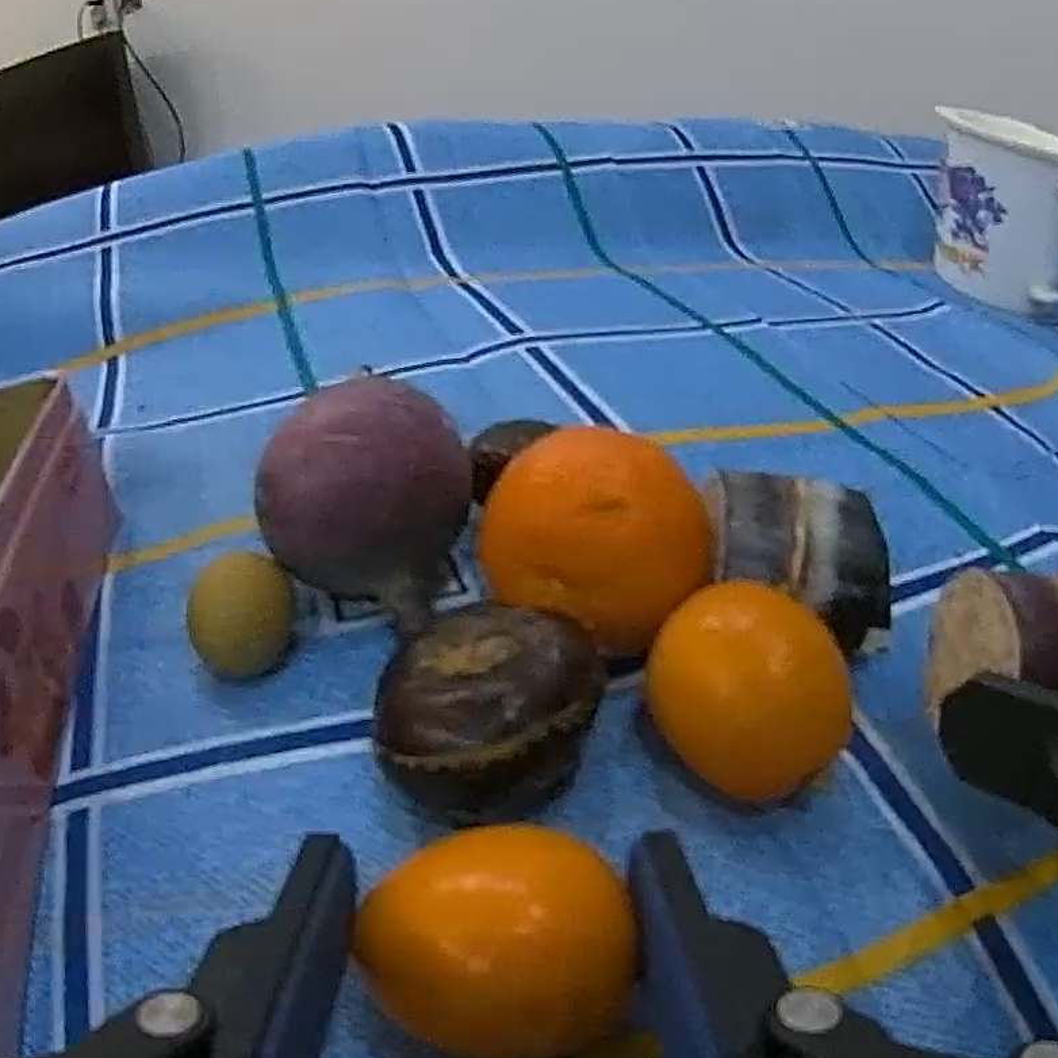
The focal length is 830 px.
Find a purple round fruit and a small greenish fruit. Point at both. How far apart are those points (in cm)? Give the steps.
Purple round fruit: pixel (365, 501), depth ≈ 16.6 cm
Small greenish fruit: pixel (240, 616), depth ≈ 17.0 cm
Difference across the image ≈ 3.6 cm
Depth difference = 17.0 − 16.6 = 0.4 cm
Distance = √(difference across the image² + depth difference²) = √(3.6² + 0.4²) = 3.6 cm
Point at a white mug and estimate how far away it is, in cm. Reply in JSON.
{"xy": [1022, 210], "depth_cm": 30.8}
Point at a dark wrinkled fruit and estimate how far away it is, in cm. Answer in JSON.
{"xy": [487, 710], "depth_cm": 13.9}
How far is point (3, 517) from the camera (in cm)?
15.6
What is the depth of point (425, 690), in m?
0.143
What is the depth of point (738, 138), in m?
0.394
